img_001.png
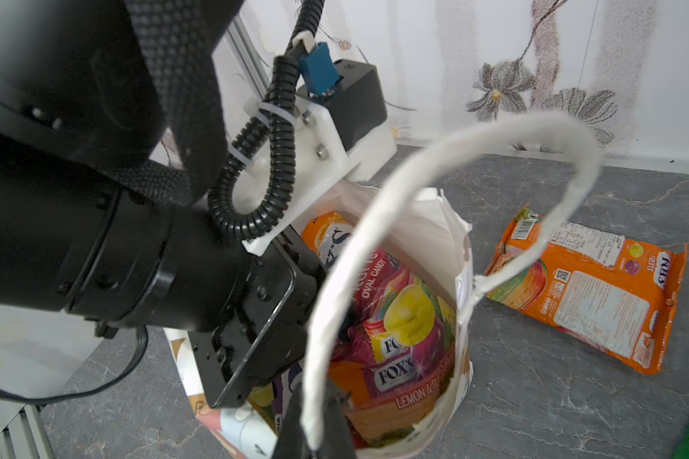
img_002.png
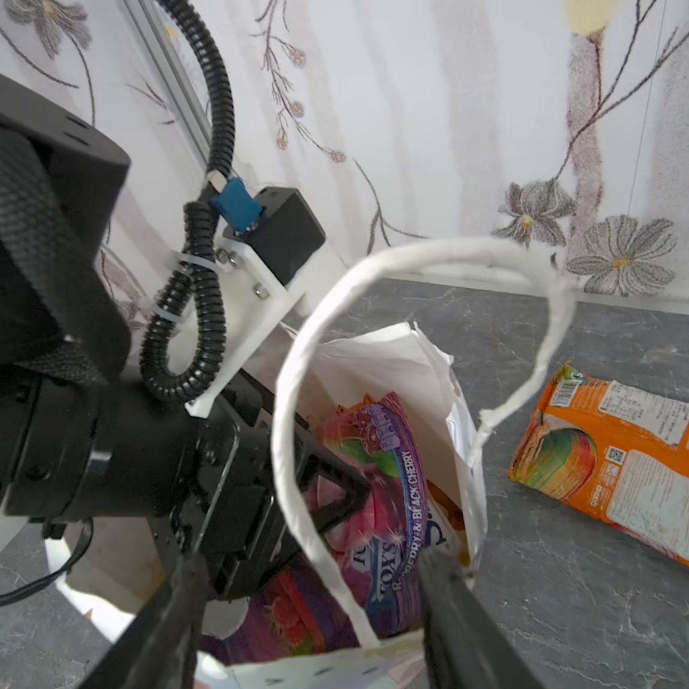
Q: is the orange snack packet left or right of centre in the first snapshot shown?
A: Right.
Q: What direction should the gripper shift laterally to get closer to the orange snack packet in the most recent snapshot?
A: Right.
